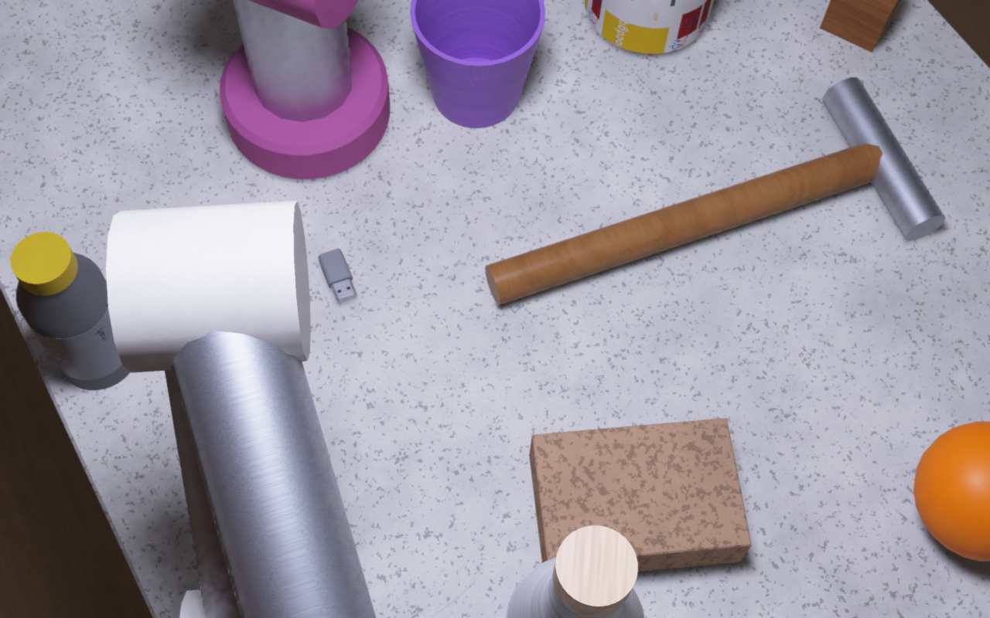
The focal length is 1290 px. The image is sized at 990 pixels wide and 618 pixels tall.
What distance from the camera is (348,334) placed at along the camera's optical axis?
2.502ft

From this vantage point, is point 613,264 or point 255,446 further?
point 613,264

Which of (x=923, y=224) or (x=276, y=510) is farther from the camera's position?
(x=923, y=224)

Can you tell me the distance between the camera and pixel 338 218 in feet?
2.619

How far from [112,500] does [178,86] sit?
281 millimetres

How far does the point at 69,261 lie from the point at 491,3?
0.317 m

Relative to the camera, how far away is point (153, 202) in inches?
31.50

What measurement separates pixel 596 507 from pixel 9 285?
37.5 cm

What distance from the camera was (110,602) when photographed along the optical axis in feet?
4.902

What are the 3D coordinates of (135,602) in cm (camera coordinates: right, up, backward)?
(-41.7, -34.1, -149.5)

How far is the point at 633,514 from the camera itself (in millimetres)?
682

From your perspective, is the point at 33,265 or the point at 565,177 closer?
the point at 33,265

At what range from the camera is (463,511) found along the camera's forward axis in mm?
716

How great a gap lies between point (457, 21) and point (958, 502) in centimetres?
41.8

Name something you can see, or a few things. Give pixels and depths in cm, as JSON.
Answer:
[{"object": "box", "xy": [643, 490], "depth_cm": 68.8}, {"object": "cup", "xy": [476, 41], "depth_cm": 84.0}]

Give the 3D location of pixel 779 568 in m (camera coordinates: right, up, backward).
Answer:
(0.156, -0.143, -0.706)

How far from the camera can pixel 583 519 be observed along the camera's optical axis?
0.680 metres

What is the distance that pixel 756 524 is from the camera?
0.717 m
